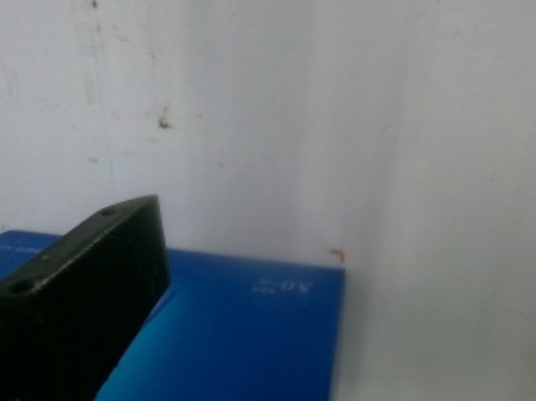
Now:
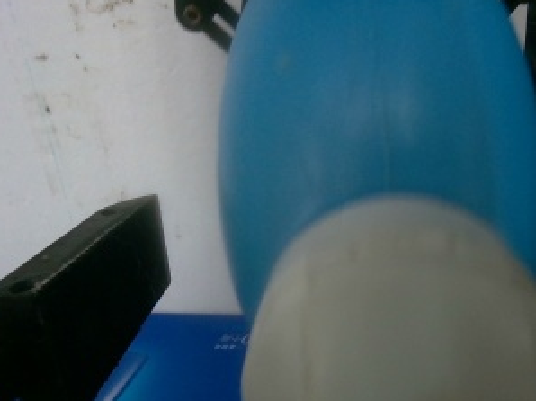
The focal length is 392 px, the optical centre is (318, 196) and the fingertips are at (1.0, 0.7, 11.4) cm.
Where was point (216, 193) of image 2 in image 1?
[273, 118]
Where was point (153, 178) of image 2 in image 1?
[202, 96]
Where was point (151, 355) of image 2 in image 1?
[181, 289]
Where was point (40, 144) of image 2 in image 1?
[81, 44]
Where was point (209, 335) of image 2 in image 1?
[244, 277]
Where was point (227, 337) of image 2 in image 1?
[265, 281]
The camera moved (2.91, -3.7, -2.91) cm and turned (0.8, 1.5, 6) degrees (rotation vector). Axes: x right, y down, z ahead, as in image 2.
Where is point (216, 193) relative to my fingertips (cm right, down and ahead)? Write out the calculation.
In image 1: (273, 118)
Lens distortion: small
Corrected for the turn = (273, 118) rotated by (-0.8, -1.5, -6) degrees = (255, 129)
Disparity in y = 129 − 193 = -64 px
Pixels from centre = 129 − 196 = -67 px
Depth = (focal length × move down − pixels from centre × move ahead) ÷ disparity = (392 × (-3.7) − (-67) × (-2.91)) ÷ (-64) = (-1450.4 − 194.97) ÷ (-64) = -1645.37 ÷ (-64) = 25.7 cm
Right of the camera = (x − centre x) × depth ÷ focal length = (216 − 318) × 25.7 ÷ 392 = -6.7 cm
Down from the camera = (y − centre y) × depth ÷ focal length = (193 − 196) × 25.7 ÷ 392 = -0.2 cm
From the fingertips = (right, down, depth) − fingertips = (-6.7, -0.2, 25.7) − (1.0, 0.7, 11.4) = (-7.7, -0.9, 14.3) cm
Between the fingers? no
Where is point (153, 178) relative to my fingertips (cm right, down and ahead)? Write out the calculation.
In image 1: (202, 96)
Lens distortion: small
Corrected for the turn = (202, 96) rotated by (-0.8, -1.5, -6) degrees = (182, 114)
Disparity in y = 114 − 178 = -64 px
Pixels from centre = 114 − 196 = -82 px
Depth = (focal length × move down − pixels from centre × move ahead) ÷ disparity = (392 × (-3.7) − (-82) × (-2.91)) ÷ (-64) = (-1450.4 − 238.62) ÷ (-64) = -1689.02 ÷ (-64) = 26.4 cm
Right of the camera = (x − centre x) × depth ÷ focal length = (153 − 318) × 26.4 ÷ 392 = -11.1 cm
Down from the camera = (y − centre y) × depth ÷ focal length = (178 − 196) × 26.4 ÷ 392 = -1.2 cm
From the fingertips = (right, down, depth) − fingertips = (-11.1, -1.2, 26.4) − (1.0, 0.7, 11.4) = (-12.1, -1.9, 15.0) cm
Between the fingers? no
